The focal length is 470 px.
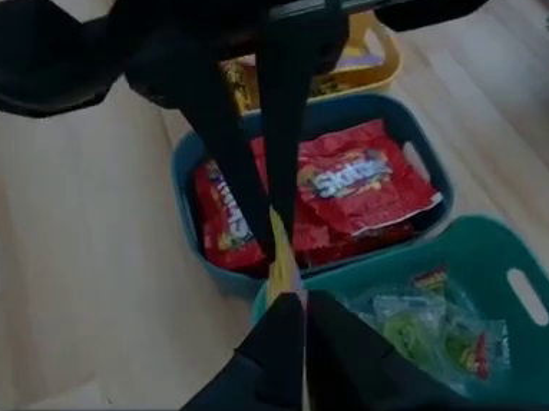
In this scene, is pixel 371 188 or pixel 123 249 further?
pixel 123 249

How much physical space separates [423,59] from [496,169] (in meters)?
0.119

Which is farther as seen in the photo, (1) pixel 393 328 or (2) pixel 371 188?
(2) pixel 371 188

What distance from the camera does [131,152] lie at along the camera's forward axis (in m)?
0.351

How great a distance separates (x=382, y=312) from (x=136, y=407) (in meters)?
0.149

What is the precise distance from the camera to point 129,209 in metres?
0.325

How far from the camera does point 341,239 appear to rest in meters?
0.260

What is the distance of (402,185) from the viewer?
284mm

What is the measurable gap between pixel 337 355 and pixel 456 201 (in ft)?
0.975

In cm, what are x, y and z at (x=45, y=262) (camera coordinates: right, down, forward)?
(-15.3, 3.8, 30.1)

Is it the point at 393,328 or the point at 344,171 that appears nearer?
the point at 393,328

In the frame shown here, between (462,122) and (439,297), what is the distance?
0.572 feet

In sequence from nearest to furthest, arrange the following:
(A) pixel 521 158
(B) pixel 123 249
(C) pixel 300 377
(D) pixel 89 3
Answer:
(C) pixel 300 377, (B) pixel 123 249, (A) pixel 521 158, (D) pixel 89 3

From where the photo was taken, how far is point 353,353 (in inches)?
2.84

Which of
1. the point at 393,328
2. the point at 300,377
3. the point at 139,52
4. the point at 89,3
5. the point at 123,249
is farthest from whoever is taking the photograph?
the point at 89,3

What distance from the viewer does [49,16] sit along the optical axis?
149 mm

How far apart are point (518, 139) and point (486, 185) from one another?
0.055m

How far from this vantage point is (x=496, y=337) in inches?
9.68

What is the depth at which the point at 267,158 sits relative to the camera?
0.158 meters

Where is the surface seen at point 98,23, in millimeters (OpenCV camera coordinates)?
(-61, -63, 160)

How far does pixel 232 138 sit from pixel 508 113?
30.9cm

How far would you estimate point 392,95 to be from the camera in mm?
392

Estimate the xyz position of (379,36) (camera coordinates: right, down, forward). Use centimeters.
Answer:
(7.6, -12.3, 35.2)
